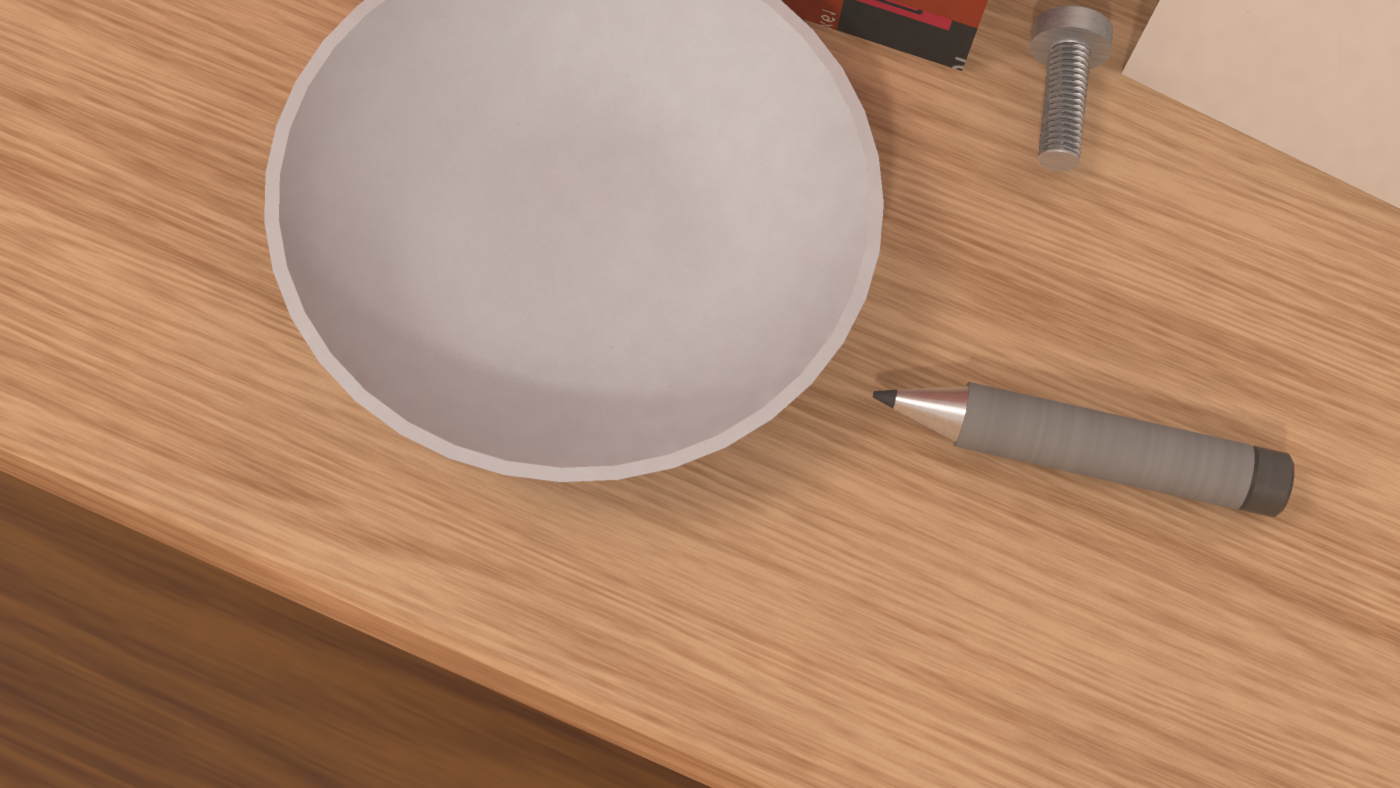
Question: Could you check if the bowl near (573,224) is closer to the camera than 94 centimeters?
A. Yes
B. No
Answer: A

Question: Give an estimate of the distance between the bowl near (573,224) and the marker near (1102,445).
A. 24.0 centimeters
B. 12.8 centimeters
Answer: B

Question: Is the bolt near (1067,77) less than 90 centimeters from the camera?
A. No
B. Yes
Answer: B

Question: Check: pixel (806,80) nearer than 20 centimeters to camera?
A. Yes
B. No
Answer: B

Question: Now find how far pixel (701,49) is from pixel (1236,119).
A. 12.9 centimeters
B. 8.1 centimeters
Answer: A

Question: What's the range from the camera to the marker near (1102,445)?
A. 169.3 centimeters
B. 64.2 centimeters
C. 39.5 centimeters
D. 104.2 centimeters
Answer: C

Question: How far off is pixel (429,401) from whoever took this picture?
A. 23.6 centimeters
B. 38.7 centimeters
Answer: B

